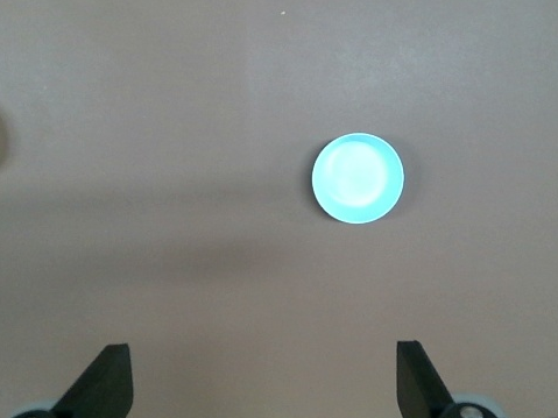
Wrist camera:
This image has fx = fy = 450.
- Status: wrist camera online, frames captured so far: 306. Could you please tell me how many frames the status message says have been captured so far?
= The status message says 306 frames have been captured so far.
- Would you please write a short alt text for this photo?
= A robot gripper's view of a round, light turquoise dish on a plain greyish-brown surface.
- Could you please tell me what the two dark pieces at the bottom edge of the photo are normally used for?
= Gripping and holding objects
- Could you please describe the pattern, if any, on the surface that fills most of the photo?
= Plain, with soft shadows
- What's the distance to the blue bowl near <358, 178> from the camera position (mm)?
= 622
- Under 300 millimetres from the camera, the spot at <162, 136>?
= No
